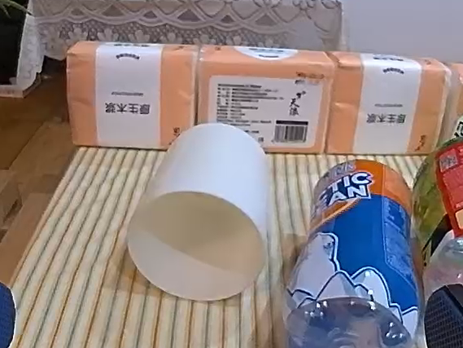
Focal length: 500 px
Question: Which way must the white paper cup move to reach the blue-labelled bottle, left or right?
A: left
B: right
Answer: B: right

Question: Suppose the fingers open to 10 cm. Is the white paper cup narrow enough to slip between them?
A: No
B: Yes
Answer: B: Yes

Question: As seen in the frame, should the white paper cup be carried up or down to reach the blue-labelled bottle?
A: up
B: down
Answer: B: down

